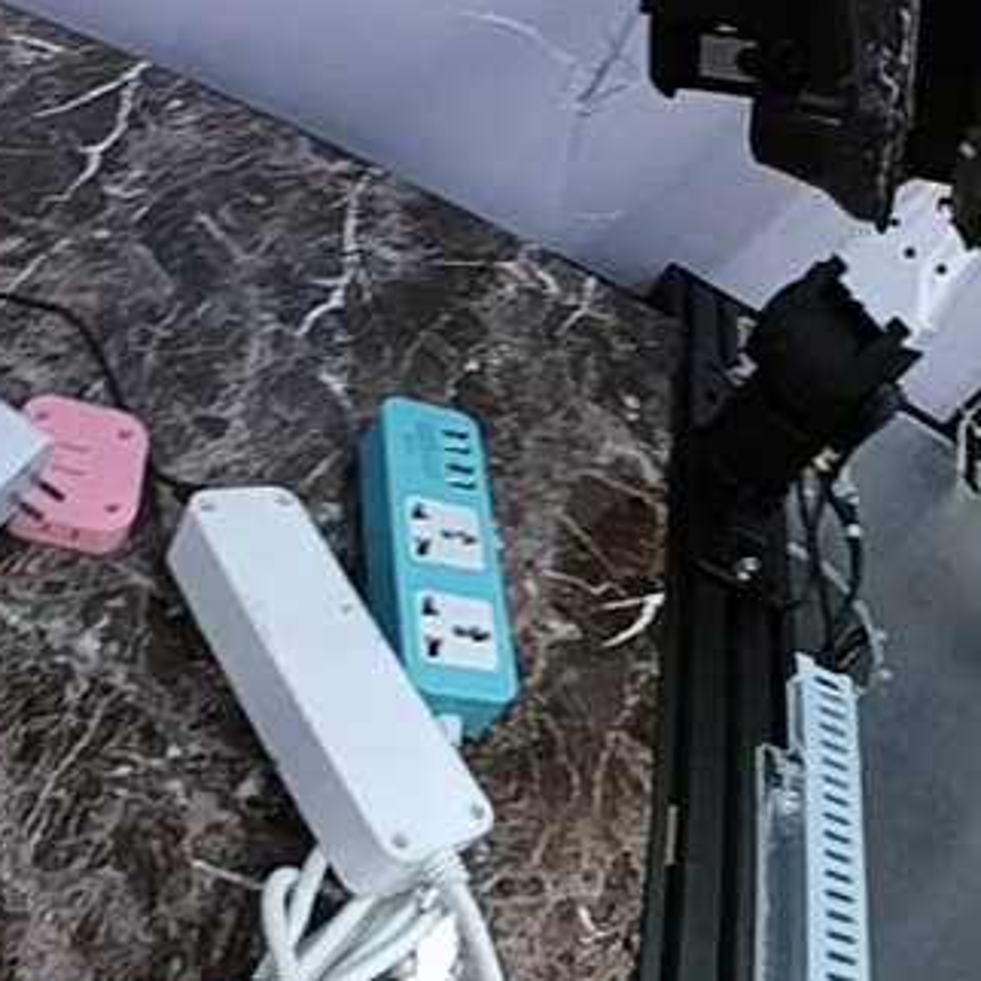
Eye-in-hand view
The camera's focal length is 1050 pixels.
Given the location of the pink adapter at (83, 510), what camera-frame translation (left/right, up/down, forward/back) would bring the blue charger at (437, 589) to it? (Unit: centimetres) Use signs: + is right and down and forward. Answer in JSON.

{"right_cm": -13.7, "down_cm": -3.2, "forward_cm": -3.9}

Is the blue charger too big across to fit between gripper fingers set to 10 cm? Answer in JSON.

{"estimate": false}

